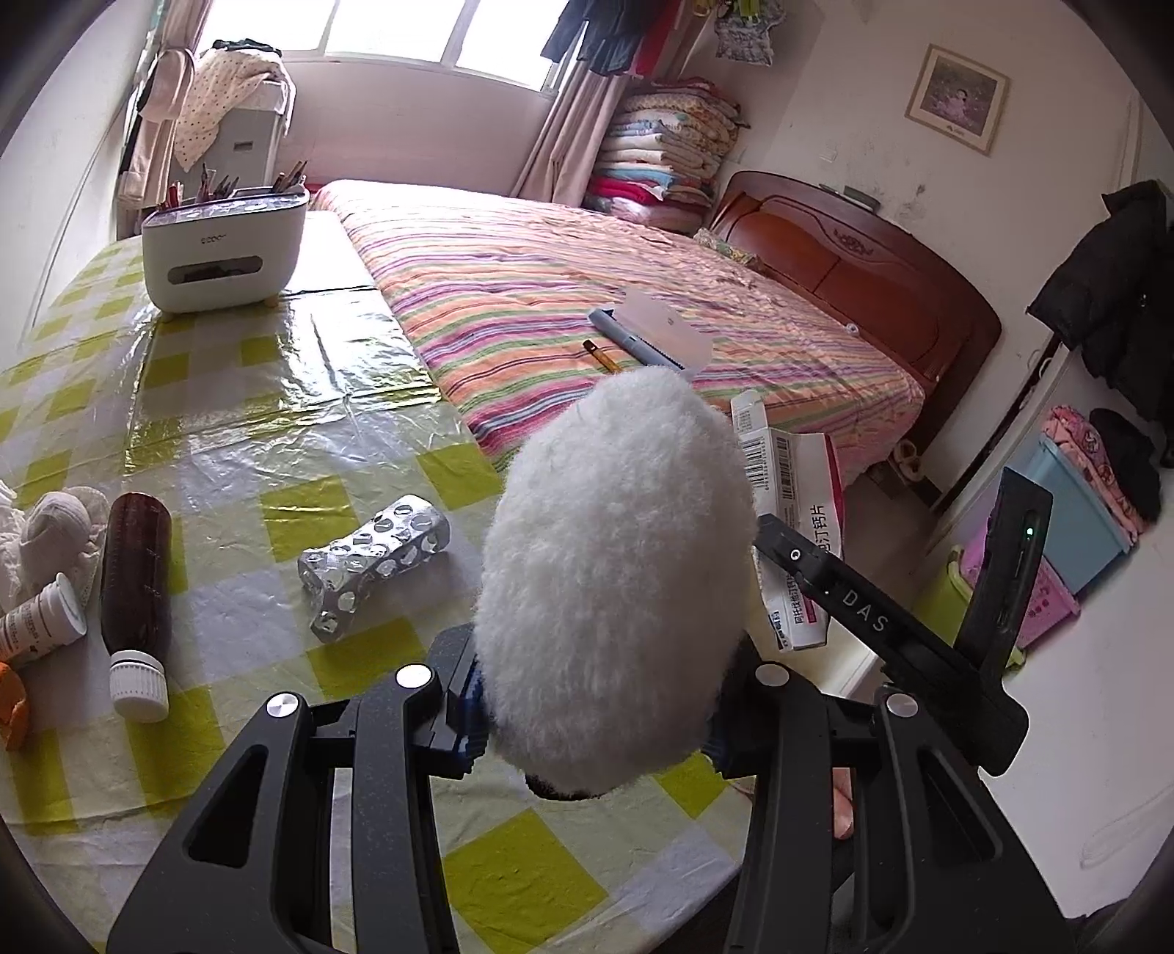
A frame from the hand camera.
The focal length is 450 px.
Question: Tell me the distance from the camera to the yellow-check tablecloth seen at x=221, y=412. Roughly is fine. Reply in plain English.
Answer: I'd say 26cm.

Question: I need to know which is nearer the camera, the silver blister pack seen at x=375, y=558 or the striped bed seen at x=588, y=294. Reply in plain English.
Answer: The silver blister pack is closer to the camera.

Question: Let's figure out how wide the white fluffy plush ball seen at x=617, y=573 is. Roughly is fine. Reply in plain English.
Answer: It measures about 5cm.

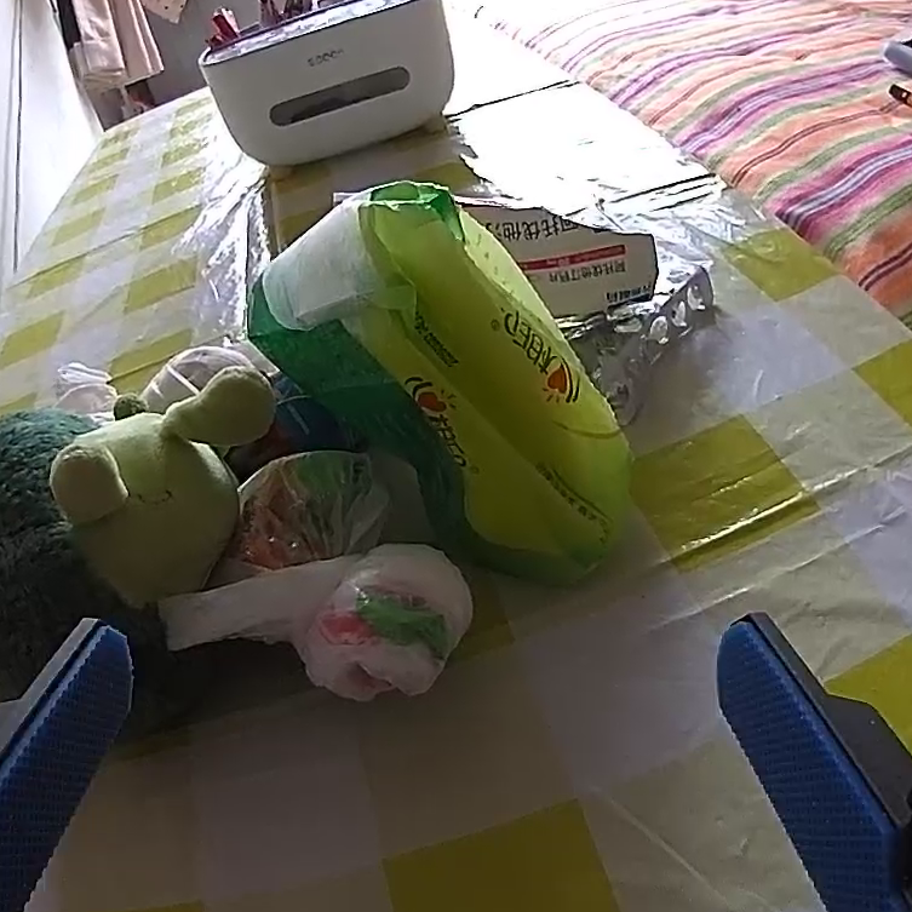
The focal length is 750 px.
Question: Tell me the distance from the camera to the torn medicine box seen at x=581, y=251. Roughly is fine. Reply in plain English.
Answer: I'd say 29cm.

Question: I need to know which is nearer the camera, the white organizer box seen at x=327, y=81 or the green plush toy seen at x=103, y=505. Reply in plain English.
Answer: The green plush toy is closer to the camera.

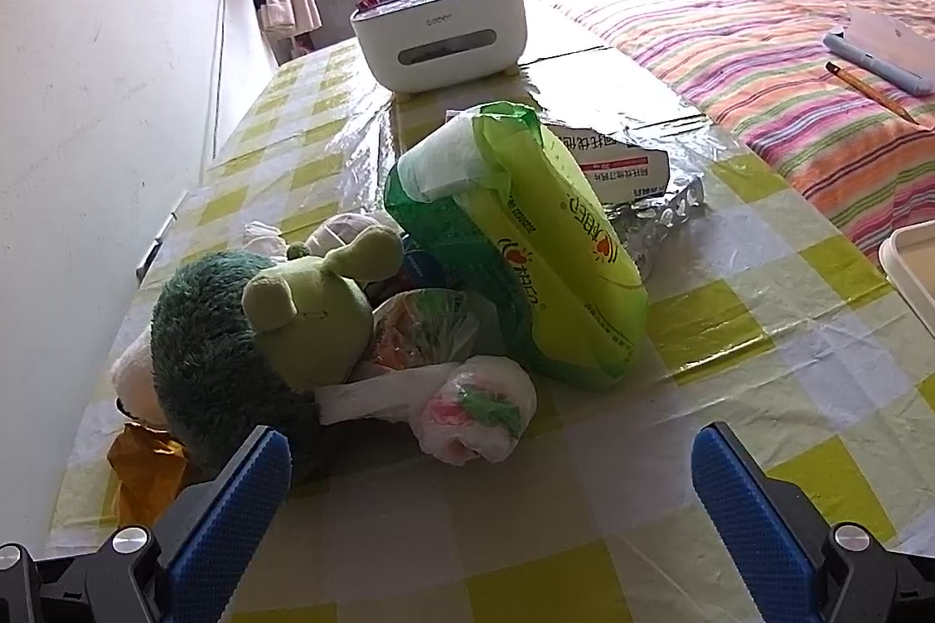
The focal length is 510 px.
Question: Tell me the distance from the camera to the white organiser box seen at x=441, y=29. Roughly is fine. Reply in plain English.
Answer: I'd say 51cm.

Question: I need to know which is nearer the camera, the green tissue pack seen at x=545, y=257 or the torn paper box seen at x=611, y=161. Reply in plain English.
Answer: The green tissue pack is closer to the camera.

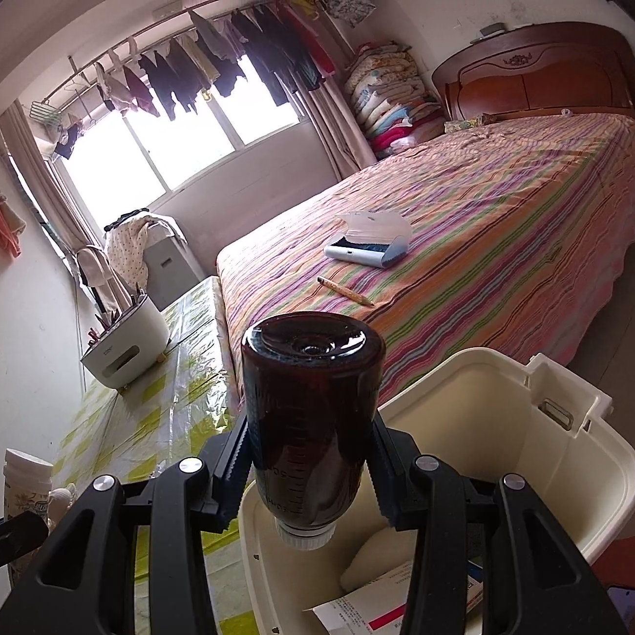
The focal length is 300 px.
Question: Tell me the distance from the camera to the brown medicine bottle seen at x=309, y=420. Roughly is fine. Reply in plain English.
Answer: I'd say 8cm.

